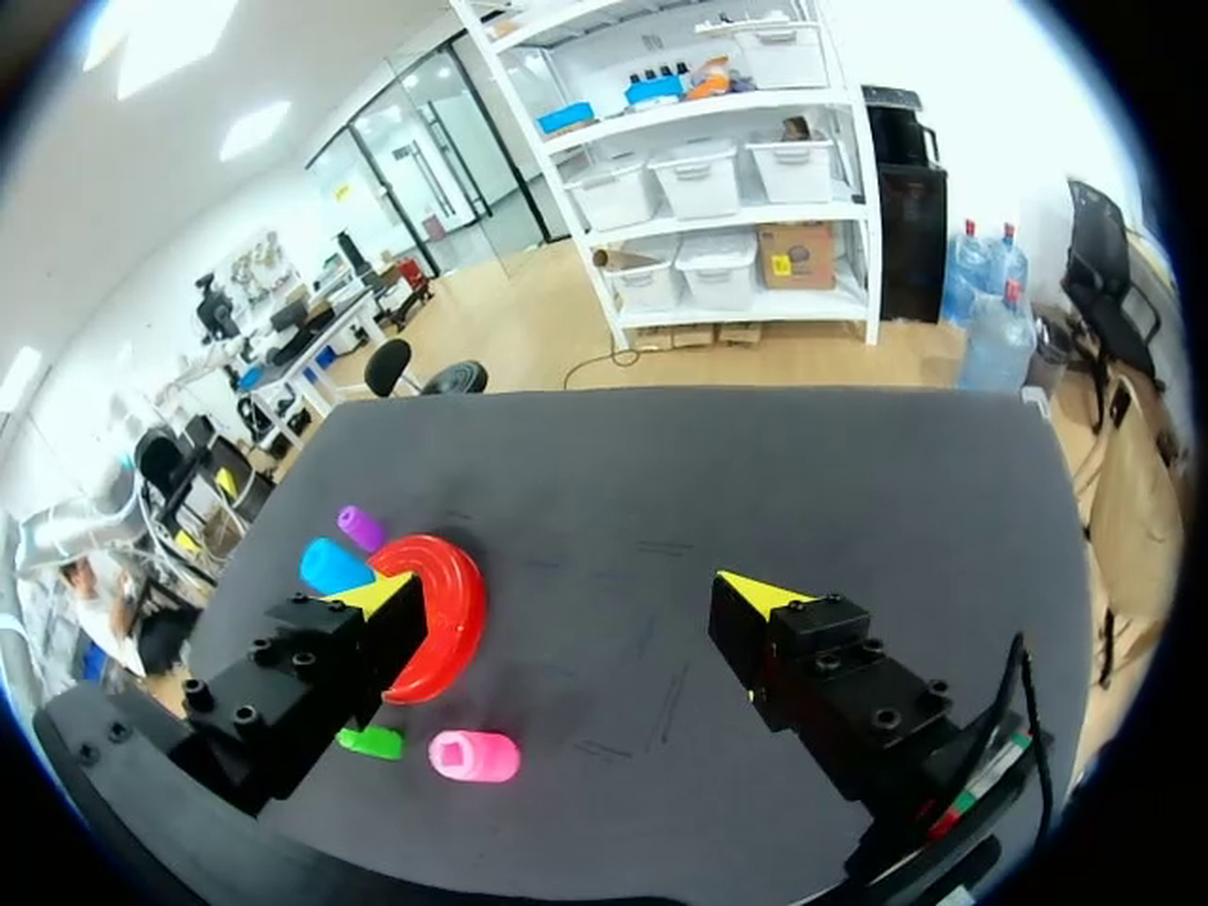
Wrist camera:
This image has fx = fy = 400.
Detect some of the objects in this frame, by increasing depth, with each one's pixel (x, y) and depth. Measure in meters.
1. pink cup: [459, 755]; 0.187 m
2. green plastic object: [382, 742]; 0.220 m
3. red plate: [453, 589]; 0.313 m
4. white storage bin: [788, 170]; 0.909 m
5. white storage bin: [699, 178]; 1.019 m
6. white shelf: [755, 208]; 1.047 m
7. white storage bin: [612, 193]; 1.188 m
8. white shelf: [846, 301]; 1.200 m
9. cardboard box: [793, 255]; 1.213 m
10. white storage bin: [718, 268]; 1.269 m
11. black office chair: [384, 370]; 1.350 m
12. white storage bin: [654, 287]; 1.455 m
13. cardboard box: [727, 333]; 1.466 m
14. cardboard box: [699, 335]; 1.515 m

